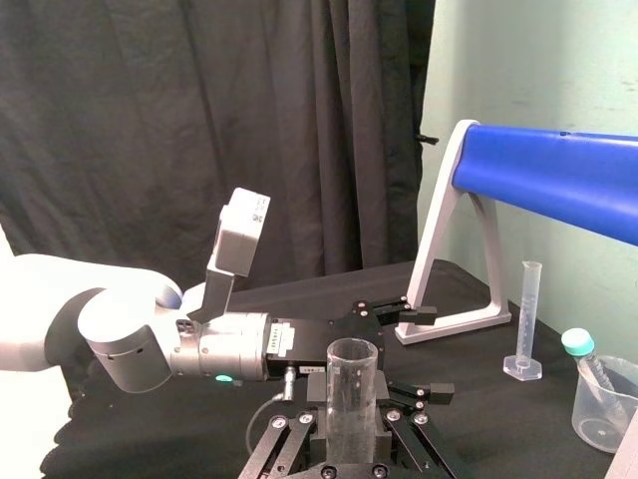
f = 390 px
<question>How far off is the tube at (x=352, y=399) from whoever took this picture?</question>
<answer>140 millimetres</answer>
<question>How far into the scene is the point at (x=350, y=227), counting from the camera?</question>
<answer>981 millimetres</answer>
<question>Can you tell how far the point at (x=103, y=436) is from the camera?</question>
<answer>412 millimetres</answer>
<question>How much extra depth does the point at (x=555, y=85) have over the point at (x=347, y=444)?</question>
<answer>619 millimetres</answer>
